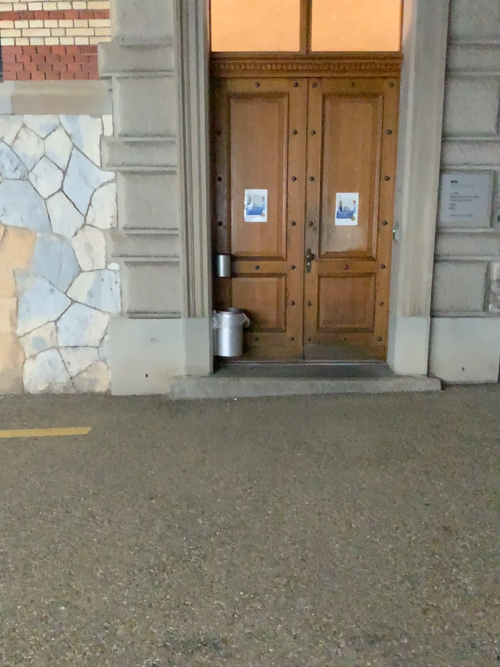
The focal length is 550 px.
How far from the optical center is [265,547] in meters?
2.71

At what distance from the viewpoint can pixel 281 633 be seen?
215 centimetres

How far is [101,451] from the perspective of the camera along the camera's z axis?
3.89m

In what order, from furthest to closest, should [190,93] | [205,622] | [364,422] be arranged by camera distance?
[190,93], [364,422], [205,622]

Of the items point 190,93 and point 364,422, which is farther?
point 190,93

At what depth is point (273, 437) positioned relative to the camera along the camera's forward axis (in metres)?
4.05

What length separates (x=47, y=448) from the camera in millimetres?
3980

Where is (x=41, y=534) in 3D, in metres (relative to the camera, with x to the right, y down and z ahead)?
(-1.09, 1.09, 2.89)

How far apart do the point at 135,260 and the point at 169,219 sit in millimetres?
498

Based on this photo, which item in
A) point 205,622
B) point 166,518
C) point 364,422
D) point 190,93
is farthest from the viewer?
point 190,93

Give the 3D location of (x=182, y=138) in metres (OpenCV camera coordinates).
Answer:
(-0.57, -1.60, 4.72)

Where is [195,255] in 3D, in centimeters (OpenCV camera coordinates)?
(-47, -63, 489)

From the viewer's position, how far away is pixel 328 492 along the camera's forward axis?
3225 millimetres

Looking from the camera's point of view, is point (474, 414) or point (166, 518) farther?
point (474, 414)

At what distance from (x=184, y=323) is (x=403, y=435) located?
2122 mm

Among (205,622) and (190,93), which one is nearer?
(205,622)

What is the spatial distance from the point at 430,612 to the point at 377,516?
2.39ft

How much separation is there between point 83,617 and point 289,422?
7.65 ft

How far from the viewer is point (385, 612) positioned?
225 cm

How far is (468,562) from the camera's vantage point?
2.53 meters

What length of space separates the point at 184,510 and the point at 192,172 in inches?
113

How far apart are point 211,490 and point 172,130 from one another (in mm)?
3113

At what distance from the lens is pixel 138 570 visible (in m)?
2.56
